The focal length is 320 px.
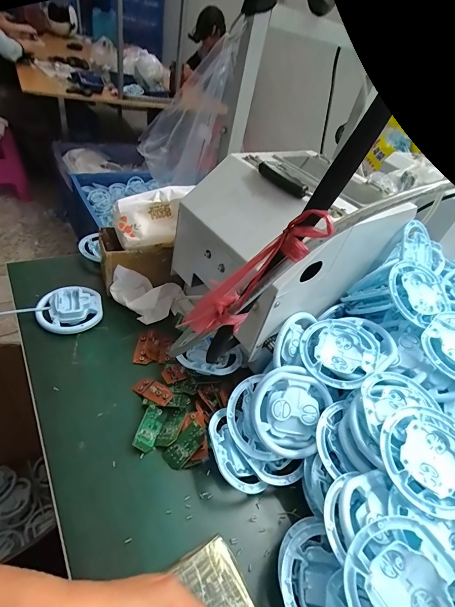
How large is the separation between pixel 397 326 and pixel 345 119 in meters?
0.552

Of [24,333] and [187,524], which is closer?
[187,524]

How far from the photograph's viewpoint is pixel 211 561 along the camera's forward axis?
323mm

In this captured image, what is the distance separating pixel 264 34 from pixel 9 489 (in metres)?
1.225

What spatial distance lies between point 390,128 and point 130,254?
1.837 meters

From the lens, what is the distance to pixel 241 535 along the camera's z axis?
365mm

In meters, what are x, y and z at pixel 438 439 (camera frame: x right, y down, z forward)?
(0.230, 0.148, 0.347)

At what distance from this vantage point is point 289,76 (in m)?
0.597

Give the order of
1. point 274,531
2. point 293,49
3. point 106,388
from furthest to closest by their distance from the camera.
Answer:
point 293,49 > point 106,388 > point 274,531

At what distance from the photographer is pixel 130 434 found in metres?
0.415

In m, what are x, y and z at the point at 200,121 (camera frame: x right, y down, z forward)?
(-0.052, -0.352, 0.613)

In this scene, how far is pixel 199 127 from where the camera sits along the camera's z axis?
622 millimetres

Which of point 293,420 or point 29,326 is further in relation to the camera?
point 29,326

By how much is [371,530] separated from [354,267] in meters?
0.329

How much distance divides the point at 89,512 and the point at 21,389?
1.848 ft

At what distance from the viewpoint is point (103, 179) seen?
157.0cm

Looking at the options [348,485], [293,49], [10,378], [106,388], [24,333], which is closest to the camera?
[348,485]

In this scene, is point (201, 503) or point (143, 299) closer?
point (201, 503)

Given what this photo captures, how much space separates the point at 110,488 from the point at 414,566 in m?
0.315

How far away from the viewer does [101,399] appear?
444 mm

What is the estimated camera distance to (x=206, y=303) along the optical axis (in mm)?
260

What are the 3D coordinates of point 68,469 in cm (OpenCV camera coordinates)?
(-18.5, 19.3, 36.8)

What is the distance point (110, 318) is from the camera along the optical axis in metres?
0.547
